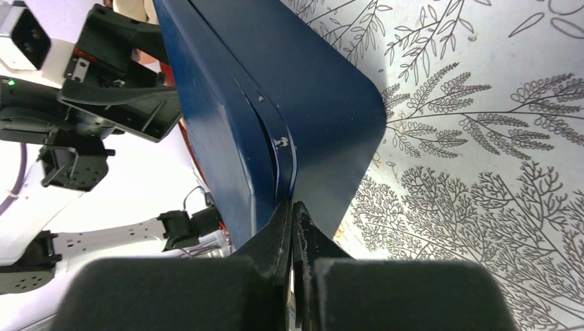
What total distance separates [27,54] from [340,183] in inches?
12.13

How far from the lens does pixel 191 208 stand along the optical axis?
3.353 ft

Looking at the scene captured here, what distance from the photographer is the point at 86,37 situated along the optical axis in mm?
314

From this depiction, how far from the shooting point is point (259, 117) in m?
0.12

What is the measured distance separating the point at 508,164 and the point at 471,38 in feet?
0.15

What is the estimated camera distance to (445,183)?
0.415 feet

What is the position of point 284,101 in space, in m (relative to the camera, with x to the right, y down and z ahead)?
(-0.003, -0.028, 0.129)

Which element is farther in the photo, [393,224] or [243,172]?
[393,224]

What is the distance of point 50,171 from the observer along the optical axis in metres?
0.39

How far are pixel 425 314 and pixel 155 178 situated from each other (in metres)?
1.03

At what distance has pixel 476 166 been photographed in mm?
112

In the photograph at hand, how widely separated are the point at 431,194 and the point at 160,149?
0.94m

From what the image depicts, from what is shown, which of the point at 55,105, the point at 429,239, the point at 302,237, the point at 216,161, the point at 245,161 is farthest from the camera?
the point at 55,105

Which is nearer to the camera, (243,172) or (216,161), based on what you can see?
(243,172)

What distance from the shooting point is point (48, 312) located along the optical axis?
33.85 inches

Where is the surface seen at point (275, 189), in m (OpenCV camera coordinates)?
(-0.007, 0.011, 0.129)

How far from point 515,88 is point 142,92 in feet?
0.98

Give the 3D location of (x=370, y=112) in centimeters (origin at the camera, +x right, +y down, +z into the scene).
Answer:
(3.6, -2.4, 13.8)

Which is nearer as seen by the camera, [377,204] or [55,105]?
[377,204]

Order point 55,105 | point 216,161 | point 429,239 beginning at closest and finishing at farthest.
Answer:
point 429,239
point 216,161
point 55,105

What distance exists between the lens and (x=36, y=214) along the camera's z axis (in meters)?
0.42

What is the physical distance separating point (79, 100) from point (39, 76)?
5.8cm

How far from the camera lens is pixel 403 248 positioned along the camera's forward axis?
0.548 ft
